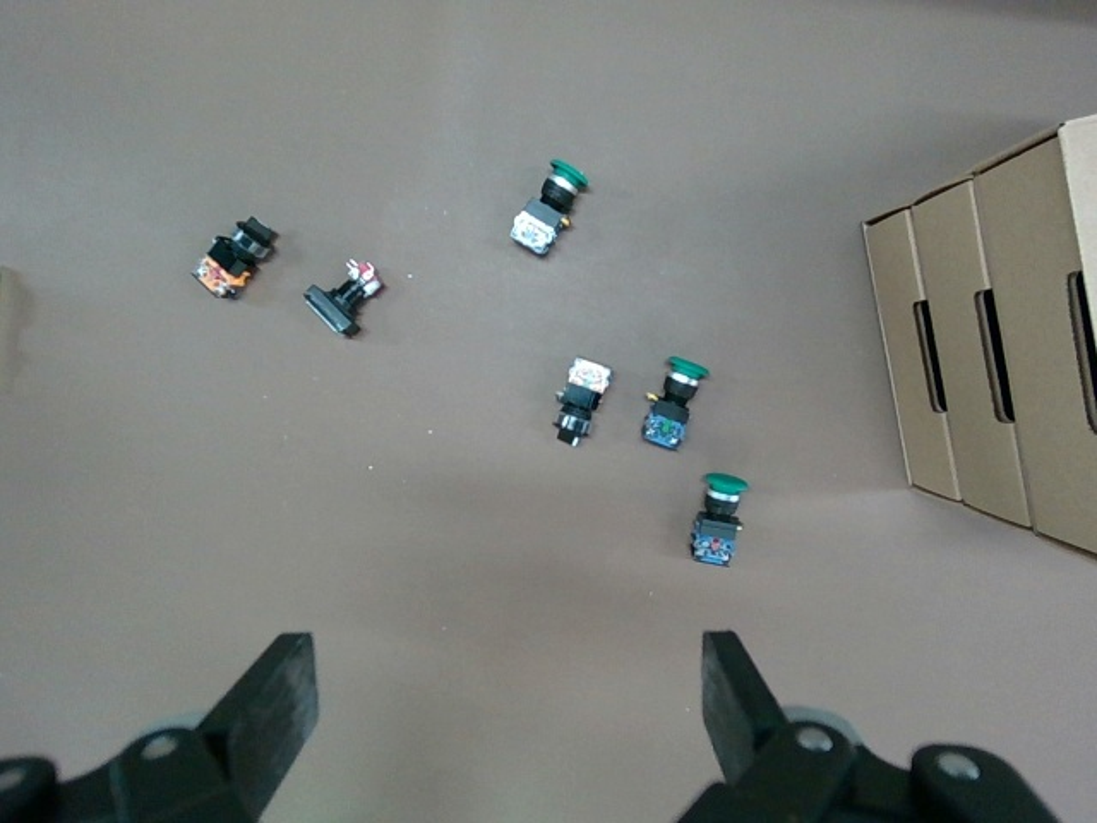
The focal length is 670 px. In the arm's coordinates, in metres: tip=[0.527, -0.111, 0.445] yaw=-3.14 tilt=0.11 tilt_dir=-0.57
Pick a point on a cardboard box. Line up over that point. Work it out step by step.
Cardboard box: pixel (1013, 345)
Going straight down, the gripper lands at: (581, 450)
Offset right in the picture ≈ 0.277 m
Offset up in the picture ≈ 0.086 m
Picture right, in the arm's axes = (cos(yaw), sin(yaw)) = (cos(-3.14), sin(-3.14)) = (-1.000, -0.002)
Picture up, in the arm's axes = (-sin(yaw), cos(yaw)) = (0.002, -1.000)
Move = offset right × picture right + offset up × picture up = 0.277 × (-1.000, -0.002) + 0.086 × (0.002, -1.000) = (-0.277, -0.087) m
Goal = tip + move = (0.527, -0.111) + (-0.277, -0.087) = (0.250, -0.198) m
Distance to move = √((-0.277)² + (-0.087)²) = 0.290 m
Lined up before the move (within 0.02 m)? 0.290 ≥ 0.02, so no
